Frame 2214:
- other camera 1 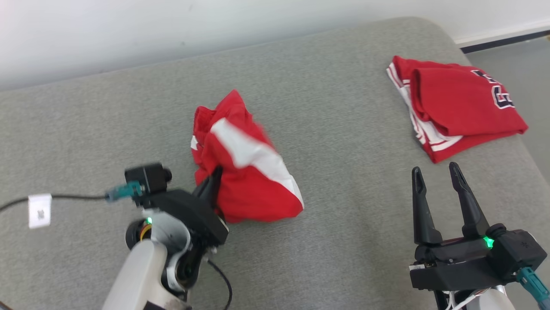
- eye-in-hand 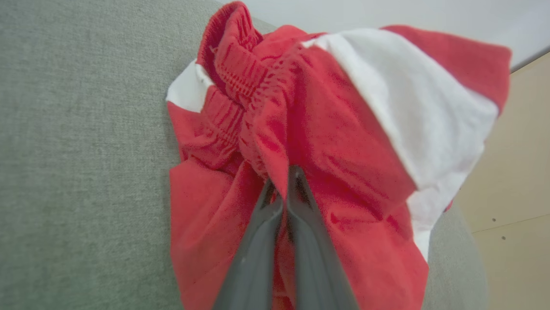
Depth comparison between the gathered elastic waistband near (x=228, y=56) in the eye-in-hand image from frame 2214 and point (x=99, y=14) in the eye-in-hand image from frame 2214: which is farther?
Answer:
point (x=99, y=14) in the eye-in-hand image from frame 2214
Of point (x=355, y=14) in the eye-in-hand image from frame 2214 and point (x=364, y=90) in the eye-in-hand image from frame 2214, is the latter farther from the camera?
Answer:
no
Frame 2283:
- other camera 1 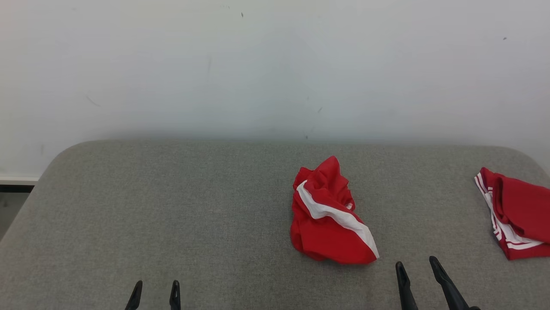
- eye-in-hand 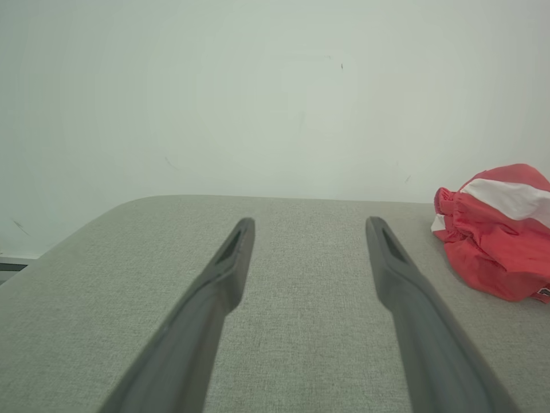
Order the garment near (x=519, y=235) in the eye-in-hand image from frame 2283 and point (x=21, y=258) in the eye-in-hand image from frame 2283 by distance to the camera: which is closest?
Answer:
the garment near (x=519, y=235) in the eye-in-hand image from frame 2283
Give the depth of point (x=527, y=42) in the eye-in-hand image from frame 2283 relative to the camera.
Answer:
520 mm
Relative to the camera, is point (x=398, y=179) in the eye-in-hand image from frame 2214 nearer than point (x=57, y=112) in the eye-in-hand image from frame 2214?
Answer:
yes
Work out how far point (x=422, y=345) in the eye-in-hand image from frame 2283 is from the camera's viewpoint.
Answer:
60 mm
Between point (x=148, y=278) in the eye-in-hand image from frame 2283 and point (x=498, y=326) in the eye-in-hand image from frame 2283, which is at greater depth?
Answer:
point (x=148, y=278) in the eye-in-hand image from frame 2283
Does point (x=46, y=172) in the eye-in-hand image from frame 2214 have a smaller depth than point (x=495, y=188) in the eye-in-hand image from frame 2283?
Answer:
yes
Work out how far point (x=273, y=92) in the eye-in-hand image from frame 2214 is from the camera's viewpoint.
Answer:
100 mm
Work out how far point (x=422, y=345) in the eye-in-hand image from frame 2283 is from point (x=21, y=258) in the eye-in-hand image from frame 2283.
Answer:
1135 mm
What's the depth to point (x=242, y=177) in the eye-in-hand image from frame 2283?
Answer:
698 mm
